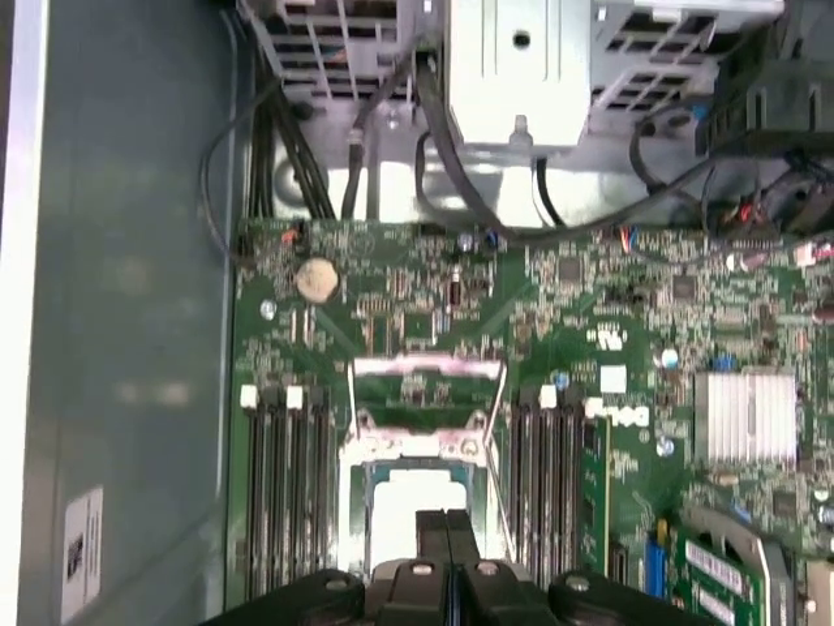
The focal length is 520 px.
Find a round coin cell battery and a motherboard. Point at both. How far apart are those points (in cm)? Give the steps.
Round coin cell battery: pixel (316, 277), depth ≈ 24.4 cm
Motherboard: pixel (392, 304), depth ≈ 25.1 cm
Gap across the image ≈ 3.8 cm
Depth gap = 25.1 − 24.4 = 0.7 cm
Straight-line distance = √(gap across the image² + depth gap²) = √(3.8² + 0.7²) = 3.9 cm
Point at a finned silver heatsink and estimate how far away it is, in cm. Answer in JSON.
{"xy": [746, 417], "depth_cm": 24.5}
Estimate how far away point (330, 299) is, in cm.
24.7
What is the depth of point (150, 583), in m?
0.173
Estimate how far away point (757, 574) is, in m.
0.185
